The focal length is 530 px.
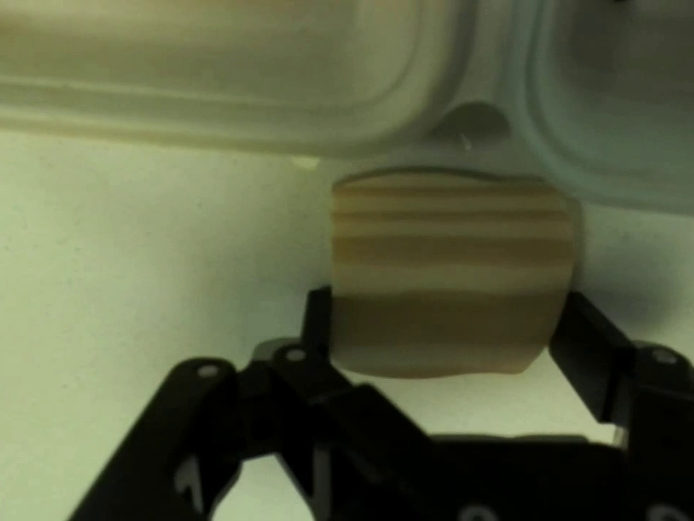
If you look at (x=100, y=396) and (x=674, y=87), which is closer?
(x=674, y=87)

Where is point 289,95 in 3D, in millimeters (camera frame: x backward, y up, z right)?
(-113, 35, -12)

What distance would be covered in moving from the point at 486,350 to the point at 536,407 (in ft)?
0.128

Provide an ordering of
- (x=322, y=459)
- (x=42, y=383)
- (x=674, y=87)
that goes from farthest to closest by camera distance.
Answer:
1. (x=42, y=383)
2. (x=674, y=87)
3. (x=322, y=459)

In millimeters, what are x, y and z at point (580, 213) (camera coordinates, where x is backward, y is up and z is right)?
(-150, 13, 66)

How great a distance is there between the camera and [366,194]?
144 millimetres

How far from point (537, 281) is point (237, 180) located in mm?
87

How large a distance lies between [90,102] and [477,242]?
0.322 feet

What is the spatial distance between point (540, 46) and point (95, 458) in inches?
7.34

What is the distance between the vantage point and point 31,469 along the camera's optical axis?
0.615 feet

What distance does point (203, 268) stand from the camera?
158 mm

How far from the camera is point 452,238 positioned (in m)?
0.142

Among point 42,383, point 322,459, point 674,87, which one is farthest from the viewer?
point 42,383

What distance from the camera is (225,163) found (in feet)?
0.478

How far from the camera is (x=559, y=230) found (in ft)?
0.470

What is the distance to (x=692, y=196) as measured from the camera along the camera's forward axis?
109 mm

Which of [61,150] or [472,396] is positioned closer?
[61,150]

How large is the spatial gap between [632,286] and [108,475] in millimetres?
146

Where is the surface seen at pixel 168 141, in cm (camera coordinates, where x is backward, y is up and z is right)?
(-11.3, 2.5, -3.8)

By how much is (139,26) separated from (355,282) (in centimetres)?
8.4

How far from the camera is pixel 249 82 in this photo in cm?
11.8

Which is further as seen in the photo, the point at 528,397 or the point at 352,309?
the point at 528,397

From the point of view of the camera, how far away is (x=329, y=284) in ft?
0.522
